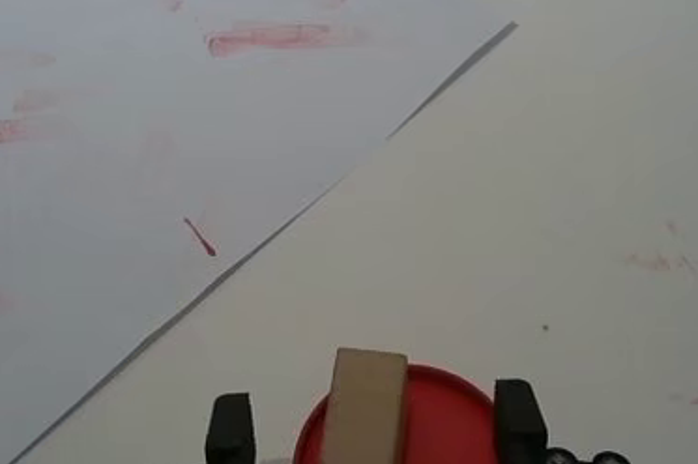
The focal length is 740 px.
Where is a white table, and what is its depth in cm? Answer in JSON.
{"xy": [695, 262], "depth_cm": 25.3}
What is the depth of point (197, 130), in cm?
29.4
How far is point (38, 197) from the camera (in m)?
0.274
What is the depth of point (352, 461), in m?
0.178
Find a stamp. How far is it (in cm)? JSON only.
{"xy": [362, 455], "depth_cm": 17.8}
